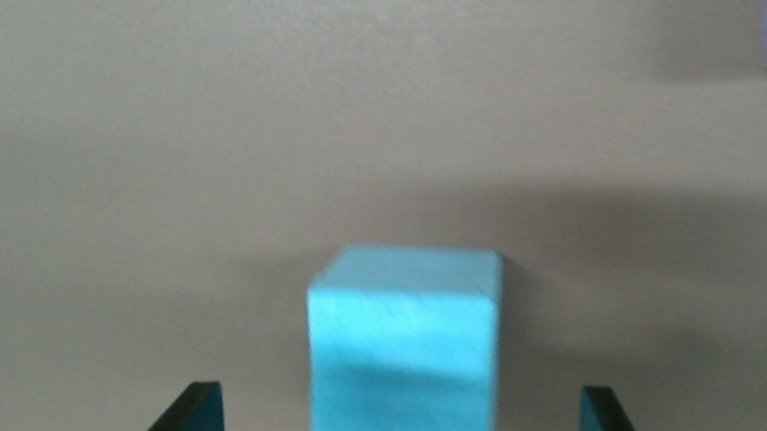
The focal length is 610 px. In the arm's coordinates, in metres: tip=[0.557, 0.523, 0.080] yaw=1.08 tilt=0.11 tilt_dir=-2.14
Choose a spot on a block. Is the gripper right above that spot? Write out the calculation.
Block: pixel (403, 318)
Spot straight below the gripper: (423, 354)
Offset right in the image ≈ -0.007 m
Offset up in the image ≈ 0.012 m
Image right, in the arm's axes = (cos(yaw), sin(yaw)) = (cos(1.08), sin(1.08)) = (0.471, 0.882)
Image up, in the arm's axes = (-sin(yaw), cos(yaw)) = (-0.882, 0.471)
Move = offset right * image right + offset up * image up = -0.007 * (0.471, 0.882) + 0.012 * (-0.882, 0.471) = (-0.014, -0.001) m
Goal = tip + move = (0.557, 0.523) + (-0.014, -0.001) = (0.543, 0.522) m
Distance to move = sqrt((-0.014)^2 + (-0.001)^2) = 0.014 m
Lined up (within 0.02 m)? 0.014 < 0.02, so yes
